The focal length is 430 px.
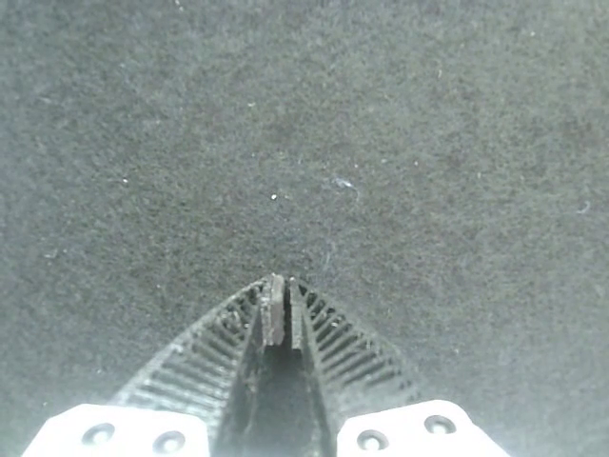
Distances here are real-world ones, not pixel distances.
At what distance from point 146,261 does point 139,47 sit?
0.209 ft

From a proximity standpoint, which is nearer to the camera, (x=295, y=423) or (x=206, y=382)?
(x=206, y=382)

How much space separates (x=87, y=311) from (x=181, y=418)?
7.6 cm

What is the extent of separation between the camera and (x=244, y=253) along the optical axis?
5.10 inches

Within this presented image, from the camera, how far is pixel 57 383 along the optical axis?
0.14 metres

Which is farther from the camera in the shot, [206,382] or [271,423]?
[271,423]

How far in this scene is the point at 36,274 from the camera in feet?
0.44

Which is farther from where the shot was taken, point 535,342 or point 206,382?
point 535,342

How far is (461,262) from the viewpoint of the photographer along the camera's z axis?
12.6cm

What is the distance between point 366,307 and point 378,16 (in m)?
0.09

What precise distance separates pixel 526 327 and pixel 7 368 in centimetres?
16.0

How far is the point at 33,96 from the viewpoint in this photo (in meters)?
0.13

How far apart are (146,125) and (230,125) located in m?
0.03

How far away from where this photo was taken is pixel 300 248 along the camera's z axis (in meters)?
0.13

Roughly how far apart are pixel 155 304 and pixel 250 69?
0.08 metres

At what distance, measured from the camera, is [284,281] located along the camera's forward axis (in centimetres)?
12.7

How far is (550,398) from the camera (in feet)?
0.42

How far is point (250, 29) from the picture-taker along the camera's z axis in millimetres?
126

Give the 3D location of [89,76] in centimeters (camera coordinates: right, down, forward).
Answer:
(-6.7, -4.5, 12.9)

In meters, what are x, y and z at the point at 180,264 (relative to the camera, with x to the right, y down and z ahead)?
(-0.041, 0.011, 0.131)

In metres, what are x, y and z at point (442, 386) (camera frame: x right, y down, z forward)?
(0.038, 0.047, 0.128)
